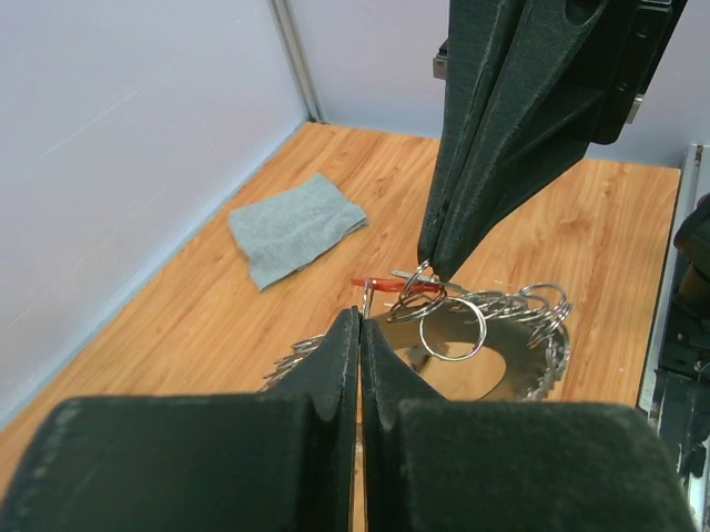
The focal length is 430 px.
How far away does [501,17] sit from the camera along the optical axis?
114mm

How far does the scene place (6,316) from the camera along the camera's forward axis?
58.5 cm

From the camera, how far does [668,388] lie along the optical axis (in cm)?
44.6

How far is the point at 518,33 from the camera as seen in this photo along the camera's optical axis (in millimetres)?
113

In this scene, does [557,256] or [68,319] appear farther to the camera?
[68,319]

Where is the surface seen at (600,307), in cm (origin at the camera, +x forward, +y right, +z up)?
(52.2, 29.0, -4.6)

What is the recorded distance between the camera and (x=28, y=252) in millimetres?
588

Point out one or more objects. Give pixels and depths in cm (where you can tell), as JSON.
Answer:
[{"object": "wooden bench", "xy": [588, 222], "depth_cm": 61.2}, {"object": "keyring", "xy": [505, 303]}, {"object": "red-tagged key", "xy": [376, 283]}, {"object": "soft grey cloth", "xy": [294, 227], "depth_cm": 70.0}]

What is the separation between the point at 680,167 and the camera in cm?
70.3

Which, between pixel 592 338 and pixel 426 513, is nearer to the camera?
pixel 426 513

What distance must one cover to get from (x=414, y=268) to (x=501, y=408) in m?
0.591

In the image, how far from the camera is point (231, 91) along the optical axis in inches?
31.71

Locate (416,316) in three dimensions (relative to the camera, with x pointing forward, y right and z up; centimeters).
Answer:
(14.6, 1.8, -1.6)

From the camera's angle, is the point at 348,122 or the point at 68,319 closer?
the point at 68,319

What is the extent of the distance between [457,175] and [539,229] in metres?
0.545

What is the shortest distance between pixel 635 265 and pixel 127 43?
771 millimetres

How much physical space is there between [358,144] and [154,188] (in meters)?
0.386

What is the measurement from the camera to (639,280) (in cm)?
53.4
